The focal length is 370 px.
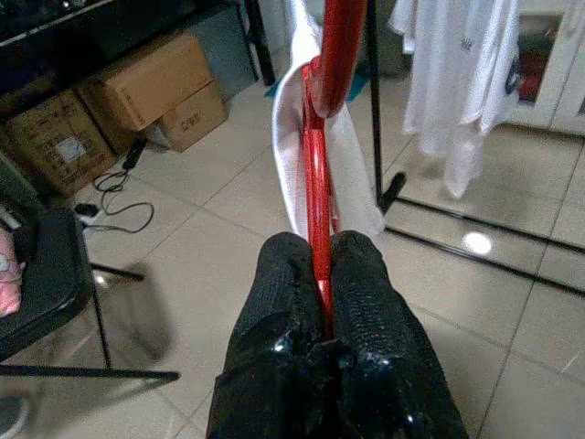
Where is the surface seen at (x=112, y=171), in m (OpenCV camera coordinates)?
(-0.858, -0.209, 1.750)

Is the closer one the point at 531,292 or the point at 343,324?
the point at 343,324

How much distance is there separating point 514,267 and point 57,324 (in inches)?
42.49

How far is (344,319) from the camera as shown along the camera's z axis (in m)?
0.066

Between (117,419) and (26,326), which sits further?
(117,419)

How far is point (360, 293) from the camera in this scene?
69mm

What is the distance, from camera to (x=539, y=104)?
1248 mm

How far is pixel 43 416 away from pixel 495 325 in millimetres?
1176

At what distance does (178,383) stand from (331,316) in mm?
1024

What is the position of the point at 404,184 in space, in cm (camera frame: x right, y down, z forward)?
(38.6, -10.8, 128.8)

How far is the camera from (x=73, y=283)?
72.5 cm

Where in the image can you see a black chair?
(46, 284)

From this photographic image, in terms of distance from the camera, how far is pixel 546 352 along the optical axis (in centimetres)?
84.1

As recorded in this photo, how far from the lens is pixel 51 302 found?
0.699 m

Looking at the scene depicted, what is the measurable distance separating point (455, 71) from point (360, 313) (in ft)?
2.632

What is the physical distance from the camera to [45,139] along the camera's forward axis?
1513 mm

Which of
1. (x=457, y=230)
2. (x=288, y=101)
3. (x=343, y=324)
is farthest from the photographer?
(x=457, y=230)

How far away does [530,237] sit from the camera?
103.5 cm
